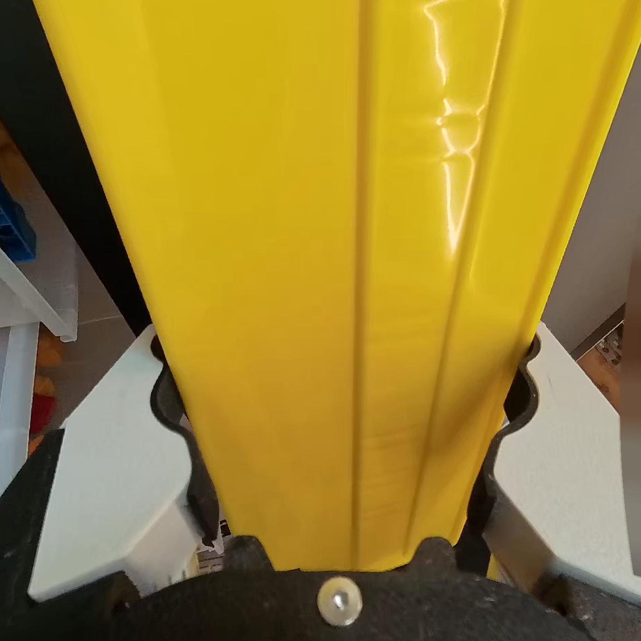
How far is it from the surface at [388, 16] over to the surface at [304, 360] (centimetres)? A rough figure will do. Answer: Best guess: 7 centimetres.
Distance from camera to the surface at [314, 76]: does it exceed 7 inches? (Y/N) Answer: N
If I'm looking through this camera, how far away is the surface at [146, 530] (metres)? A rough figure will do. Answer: Depth: 0.06 metres.
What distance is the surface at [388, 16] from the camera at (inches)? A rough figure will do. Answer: I'd estimate 3 inches.
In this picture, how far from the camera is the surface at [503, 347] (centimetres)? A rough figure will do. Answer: Somewhere near 11 centimetres.
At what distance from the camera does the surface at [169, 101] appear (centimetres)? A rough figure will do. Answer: Estimated at 7 centimetres.
